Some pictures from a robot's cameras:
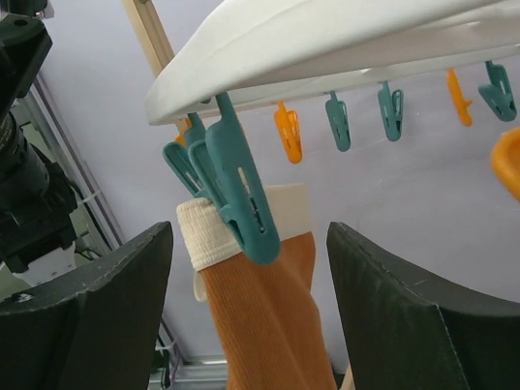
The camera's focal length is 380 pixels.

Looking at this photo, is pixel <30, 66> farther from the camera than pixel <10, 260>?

No.

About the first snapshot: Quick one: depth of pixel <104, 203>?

27.1 inches.

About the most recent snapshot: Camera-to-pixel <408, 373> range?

3.7 inches.

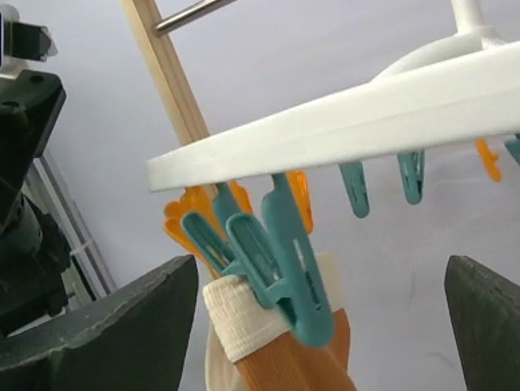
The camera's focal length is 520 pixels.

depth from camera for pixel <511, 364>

3.9 inches.

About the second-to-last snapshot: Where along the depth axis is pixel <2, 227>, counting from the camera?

12.7 inches.

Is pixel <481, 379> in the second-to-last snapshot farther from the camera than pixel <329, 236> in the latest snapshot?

No.

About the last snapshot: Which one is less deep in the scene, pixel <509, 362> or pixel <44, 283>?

Pixel <509, 362>.

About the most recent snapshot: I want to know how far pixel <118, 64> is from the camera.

26.1 inches.

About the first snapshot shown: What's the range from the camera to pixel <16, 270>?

13.8 inches.

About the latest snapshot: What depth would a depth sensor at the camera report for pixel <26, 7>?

27.1 inches.

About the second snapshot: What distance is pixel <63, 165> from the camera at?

29.6 inches.

